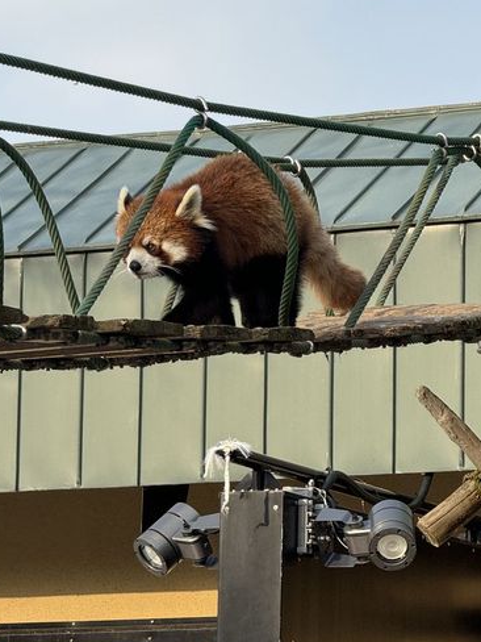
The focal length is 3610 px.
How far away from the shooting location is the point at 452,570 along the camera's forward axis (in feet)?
61.5

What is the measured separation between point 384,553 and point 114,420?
3.94 m

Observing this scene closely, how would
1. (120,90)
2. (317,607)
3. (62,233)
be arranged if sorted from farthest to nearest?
(62,233)
(317,607)
(120,90)

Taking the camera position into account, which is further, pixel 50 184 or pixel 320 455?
pixel 50 184

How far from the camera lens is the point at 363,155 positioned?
820 inches

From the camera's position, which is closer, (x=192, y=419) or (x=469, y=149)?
(x=469, y=149)

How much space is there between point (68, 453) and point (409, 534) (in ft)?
13.5

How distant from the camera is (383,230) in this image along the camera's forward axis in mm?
17823

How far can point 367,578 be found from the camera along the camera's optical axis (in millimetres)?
16965

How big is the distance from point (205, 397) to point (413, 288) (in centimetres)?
130

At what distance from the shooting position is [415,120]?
22.6 metres

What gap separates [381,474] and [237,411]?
2.96ft

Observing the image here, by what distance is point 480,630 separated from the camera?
762 inches

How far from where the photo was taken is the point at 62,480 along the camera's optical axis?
18.4m

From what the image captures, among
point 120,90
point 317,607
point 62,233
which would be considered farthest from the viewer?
point 62,233

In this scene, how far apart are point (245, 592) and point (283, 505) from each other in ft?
1.42

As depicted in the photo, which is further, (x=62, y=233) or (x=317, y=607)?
(x=62, y=233)

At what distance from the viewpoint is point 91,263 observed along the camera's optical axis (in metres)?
18.7

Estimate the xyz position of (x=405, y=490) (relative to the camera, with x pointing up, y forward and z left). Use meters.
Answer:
(-0.93, 19.78, -0.90)

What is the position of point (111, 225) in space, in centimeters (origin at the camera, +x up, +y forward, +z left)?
(52, 1963, 70)

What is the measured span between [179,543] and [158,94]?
5827 mm

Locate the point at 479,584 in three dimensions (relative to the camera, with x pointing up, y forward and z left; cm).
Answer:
(-141, 1930, -128)

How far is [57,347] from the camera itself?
1021 centimetres
